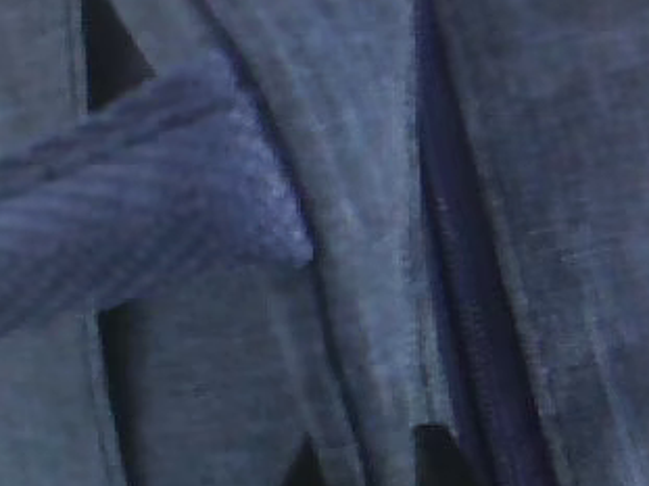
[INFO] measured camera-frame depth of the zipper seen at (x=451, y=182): 114 mm
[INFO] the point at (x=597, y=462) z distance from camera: 116 mm
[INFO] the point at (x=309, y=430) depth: 102 mm
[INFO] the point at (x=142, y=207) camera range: 96 mm
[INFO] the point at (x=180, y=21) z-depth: 97 mm
